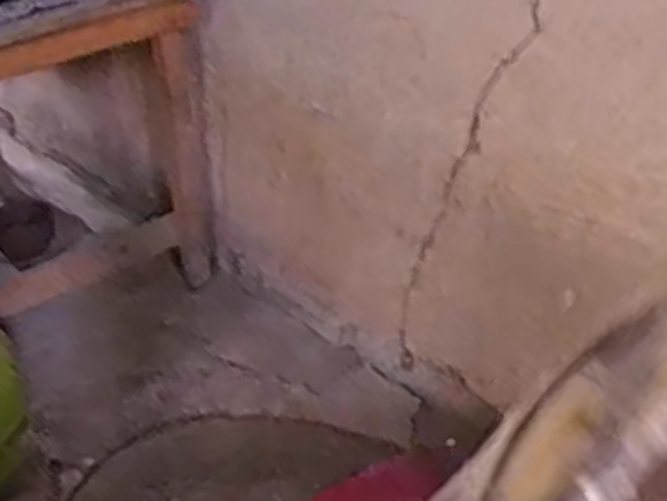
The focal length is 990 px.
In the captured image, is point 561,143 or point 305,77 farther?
point 305,77

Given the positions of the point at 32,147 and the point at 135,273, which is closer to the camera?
the point at 135,273

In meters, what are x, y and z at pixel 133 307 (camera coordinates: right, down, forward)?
(-0.292, 0.083, 1.426)

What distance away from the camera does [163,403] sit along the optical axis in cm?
123.2

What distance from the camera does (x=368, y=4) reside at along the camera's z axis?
1068 mm

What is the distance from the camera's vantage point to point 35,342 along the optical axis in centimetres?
137.8

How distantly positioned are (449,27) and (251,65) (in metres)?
0.38

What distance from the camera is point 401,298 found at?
111.0 centimetres

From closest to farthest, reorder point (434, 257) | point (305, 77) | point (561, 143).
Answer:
point (561, 143) → point (434, 257) → point (305, 77)

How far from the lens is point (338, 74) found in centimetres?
112.6

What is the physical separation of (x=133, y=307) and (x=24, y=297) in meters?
0.17

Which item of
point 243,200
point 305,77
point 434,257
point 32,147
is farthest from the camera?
point 32,147

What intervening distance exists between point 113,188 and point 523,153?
1.12 metres

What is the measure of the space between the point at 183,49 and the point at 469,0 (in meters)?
0.51

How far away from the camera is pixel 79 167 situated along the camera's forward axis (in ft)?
6.05

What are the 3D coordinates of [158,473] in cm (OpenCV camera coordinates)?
(-19.8, 25.4, 110.5)

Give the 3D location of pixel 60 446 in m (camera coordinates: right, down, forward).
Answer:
(-0.336, 0.243, 1.184)

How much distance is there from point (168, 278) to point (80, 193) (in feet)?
1.77

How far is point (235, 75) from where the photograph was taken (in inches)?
52.74

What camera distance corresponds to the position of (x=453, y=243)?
1034 millimetres

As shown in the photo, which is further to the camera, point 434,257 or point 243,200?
point 243,200

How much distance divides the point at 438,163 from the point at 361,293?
22.7cm

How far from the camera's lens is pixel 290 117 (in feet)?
3.97
